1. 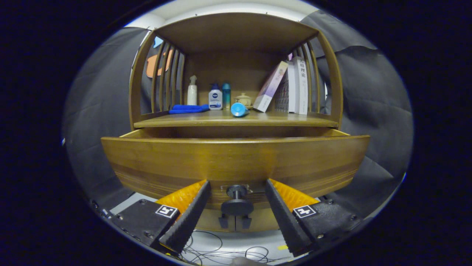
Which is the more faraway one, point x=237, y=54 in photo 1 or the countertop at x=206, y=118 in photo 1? point x=237, y=54 in photo 1
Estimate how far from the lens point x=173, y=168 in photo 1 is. 130 millimeters
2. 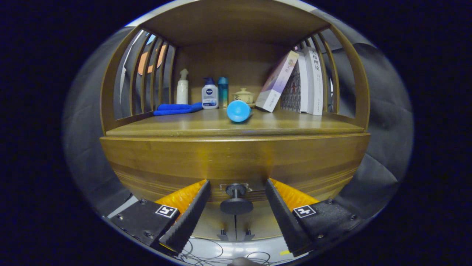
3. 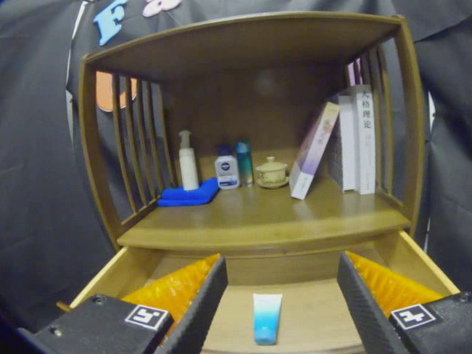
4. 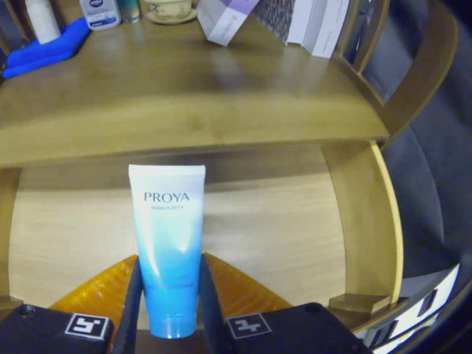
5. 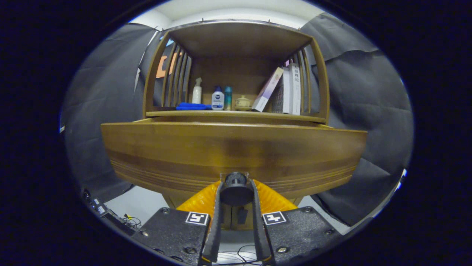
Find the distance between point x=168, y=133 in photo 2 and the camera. 120 millimeters
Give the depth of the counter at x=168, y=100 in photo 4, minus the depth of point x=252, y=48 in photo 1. -220 millimeters
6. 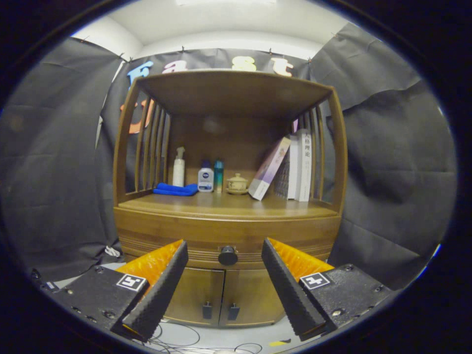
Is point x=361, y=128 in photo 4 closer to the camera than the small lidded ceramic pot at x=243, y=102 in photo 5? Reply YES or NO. YES
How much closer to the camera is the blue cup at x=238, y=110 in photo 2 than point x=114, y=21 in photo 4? 107 millimeters
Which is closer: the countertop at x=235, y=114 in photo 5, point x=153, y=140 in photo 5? point x=153, y=140 in photo 5
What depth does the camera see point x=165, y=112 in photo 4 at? 194 millimeters
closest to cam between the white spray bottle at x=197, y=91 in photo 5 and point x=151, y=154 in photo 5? point x=151, y=154 in photo 5
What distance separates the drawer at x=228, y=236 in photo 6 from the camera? 290 millimeters
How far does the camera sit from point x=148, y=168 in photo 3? 548 millimeters
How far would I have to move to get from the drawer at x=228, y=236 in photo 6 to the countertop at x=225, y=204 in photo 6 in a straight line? 133 millimeters
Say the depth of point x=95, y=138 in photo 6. 749 millimeters
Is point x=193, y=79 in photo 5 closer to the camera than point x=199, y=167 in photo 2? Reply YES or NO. NO
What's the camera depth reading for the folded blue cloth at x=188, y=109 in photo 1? 399 millimeters
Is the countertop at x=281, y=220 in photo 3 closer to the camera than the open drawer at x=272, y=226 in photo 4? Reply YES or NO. NO
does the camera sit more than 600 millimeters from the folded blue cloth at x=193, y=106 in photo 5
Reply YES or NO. NO
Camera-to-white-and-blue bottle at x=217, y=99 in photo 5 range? 551 millimeters
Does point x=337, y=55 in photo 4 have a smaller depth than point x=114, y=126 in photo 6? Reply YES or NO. YES
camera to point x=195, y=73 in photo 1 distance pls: 482 millimeters
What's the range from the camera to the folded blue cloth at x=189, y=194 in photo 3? 561 millimeters
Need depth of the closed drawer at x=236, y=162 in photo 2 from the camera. 123 millimeters
